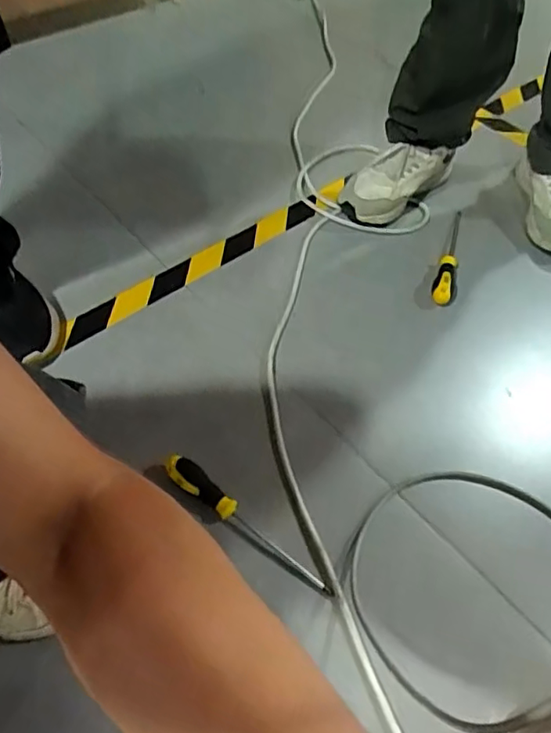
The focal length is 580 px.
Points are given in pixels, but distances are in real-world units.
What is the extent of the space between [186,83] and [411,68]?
1.502 feet

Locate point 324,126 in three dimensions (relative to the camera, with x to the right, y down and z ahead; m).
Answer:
(0.102, -0.504, 1.218)

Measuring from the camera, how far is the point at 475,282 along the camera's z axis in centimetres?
96.1

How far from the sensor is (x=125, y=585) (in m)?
0.228

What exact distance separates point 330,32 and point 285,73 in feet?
0.516

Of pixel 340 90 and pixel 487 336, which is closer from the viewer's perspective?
pixel 487 336

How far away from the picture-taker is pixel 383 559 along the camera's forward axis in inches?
28.89

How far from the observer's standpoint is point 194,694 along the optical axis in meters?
0.203

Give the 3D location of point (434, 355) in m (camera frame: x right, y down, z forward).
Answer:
(0.243, -0.016, 0.887)

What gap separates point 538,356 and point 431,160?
36.2 cm

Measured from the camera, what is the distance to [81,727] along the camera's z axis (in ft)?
1.921

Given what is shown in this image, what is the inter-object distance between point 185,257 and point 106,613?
738 mm

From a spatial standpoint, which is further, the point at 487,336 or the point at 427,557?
the point at 487,336

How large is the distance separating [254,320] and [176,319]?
0.373ft

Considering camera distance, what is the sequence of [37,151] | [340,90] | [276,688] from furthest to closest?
[340,90]
[37,151]
[276,688]

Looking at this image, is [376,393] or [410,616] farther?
[376,393]

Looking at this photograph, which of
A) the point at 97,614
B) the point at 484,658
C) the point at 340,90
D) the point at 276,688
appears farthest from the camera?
the point at 340,90

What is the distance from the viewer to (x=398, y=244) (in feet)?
3.235

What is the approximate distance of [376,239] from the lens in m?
0.981

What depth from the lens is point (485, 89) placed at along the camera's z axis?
0.810 m

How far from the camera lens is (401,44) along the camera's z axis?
3.364 feet

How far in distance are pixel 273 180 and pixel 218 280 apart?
0.779 feet

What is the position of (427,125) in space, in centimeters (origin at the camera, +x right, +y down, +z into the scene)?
(22.7, -35.9, 86.5)
